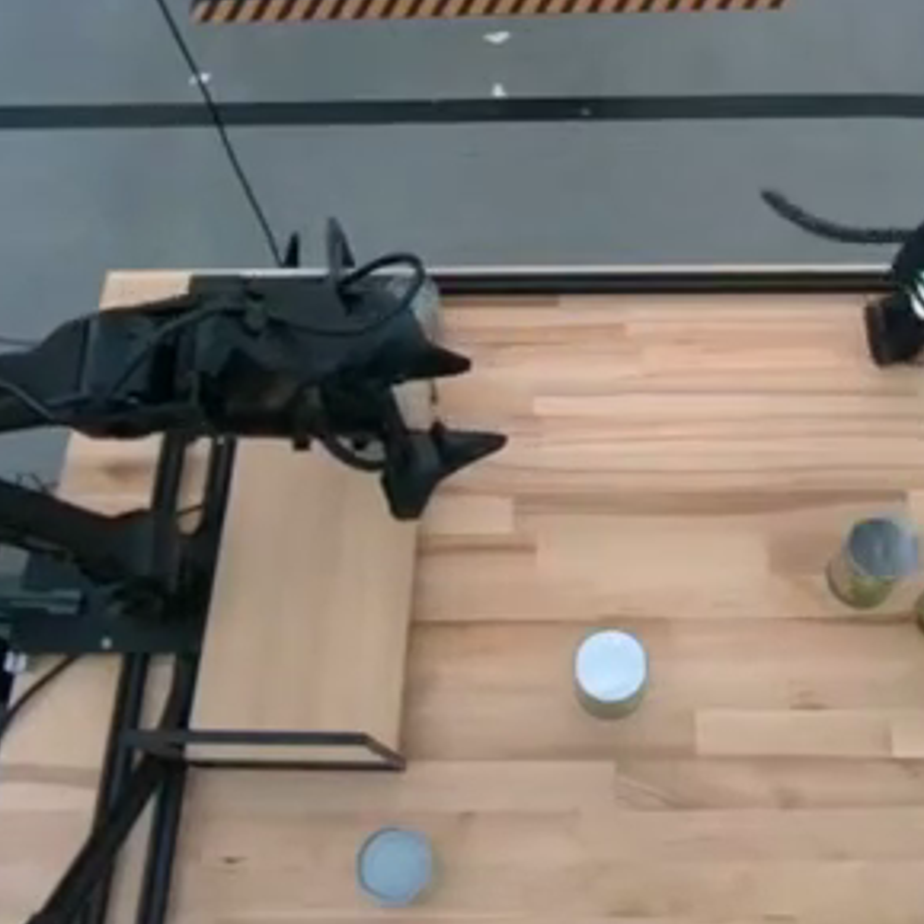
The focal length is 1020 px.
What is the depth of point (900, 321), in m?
0.868
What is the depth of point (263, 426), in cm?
65.3
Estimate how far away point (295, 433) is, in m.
0.671
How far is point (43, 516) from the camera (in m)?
0.823
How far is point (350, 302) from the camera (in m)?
0.692
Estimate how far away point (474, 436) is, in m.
0.719
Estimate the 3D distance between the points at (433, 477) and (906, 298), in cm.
44.5
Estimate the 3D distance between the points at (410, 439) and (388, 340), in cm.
6.5
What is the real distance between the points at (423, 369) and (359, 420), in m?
0.103
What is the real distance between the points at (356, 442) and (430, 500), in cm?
7.7
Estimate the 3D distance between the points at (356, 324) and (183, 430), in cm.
12.9
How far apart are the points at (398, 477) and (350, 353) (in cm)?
8.7
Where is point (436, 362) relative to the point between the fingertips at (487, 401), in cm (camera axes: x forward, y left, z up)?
0.7, 4.0, 2.9
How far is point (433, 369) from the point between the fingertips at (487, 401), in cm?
5.1
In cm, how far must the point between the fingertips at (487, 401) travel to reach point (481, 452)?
5.3
